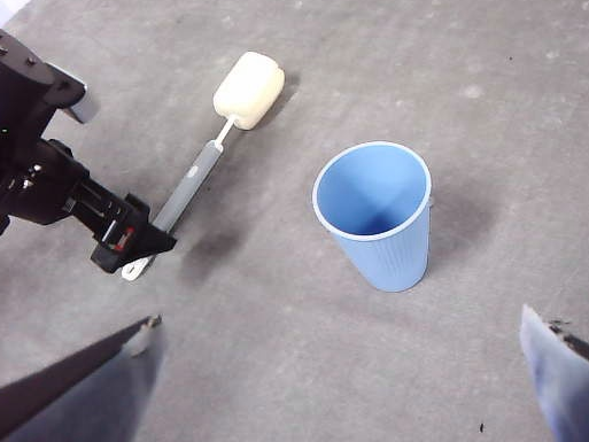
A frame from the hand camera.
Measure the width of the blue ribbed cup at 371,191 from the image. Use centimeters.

7.7

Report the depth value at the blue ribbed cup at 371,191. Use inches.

15.8

